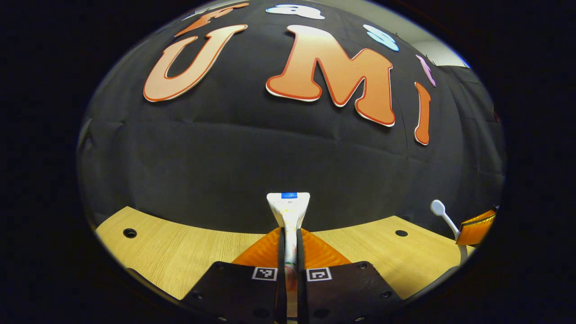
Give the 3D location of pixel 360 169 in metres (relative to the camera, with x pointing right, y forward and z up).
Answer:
(0.201, 0.364, -0.017)

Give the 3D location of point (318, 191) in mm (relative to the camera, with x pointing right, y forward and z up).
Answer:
(79, 358, -78)

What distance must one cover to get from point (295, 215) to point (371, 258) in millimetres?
349

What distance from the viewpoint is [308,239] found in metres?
0.110

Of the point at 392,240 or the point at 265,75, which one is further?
the point at 392,240

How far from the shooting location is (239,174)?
30.7cm

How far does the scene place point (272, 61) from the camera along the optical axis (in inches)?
9.55

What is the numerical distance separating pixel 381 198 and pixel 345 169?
0.727 ft

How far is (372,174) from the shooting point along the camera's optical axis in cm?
38.5

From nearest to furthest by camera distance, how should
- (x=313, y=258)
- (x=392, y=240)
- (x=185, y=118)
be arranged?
1. (x=313, y=258)
2. (x=185, y=118)
3. (x=392, y=240)

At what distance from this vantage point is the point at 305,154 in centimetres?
32.1

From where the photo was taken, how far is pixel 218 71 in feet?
0.750

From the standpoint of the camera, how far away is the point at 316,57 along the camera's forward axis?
9.88 inches

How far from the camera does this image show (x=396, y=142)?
357 mm

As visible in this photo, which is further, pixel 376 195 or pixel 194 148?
pixel 376 195

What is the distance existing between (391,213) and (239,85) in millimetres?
748

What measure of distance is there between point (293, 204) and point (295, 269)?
0.083 m

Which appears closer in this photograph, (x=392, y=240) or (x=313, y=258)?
(x=313, y=258)

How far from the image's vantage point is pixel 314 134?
0.311 m

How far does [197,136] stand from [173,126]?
77 mm

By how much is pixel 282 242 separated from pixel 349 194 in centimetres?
33.4

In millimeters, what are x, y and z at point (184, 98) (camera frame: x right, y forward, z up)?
(-236, 230, 171)

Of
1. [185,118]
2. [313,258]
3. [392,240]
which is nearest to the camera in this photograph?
[313,258]
